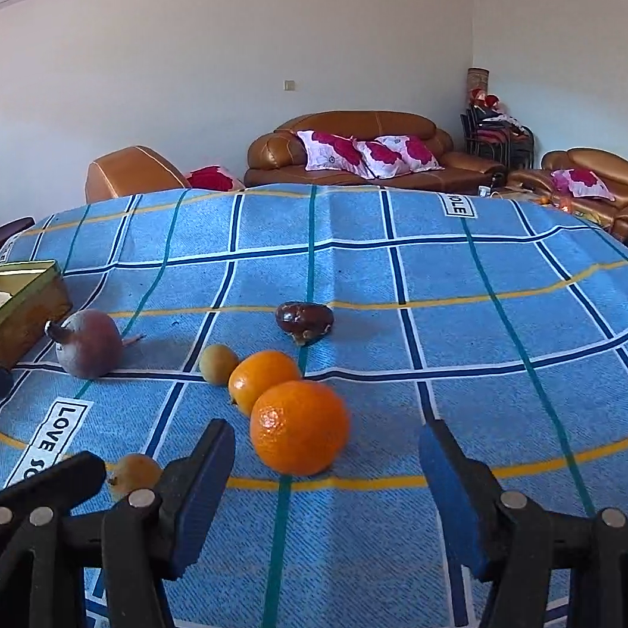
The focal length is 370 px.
1. If the orange @ (299, 419) were moved to exactly where the dark brown fruit @ (306, 322) is, would it look smaller in the photo?
yes
2. Scanning upward from the bottom edge of the image, which of the orange @ (299, 419) or the dark brown fruit @ (306, 322) do you hit first?
the orange
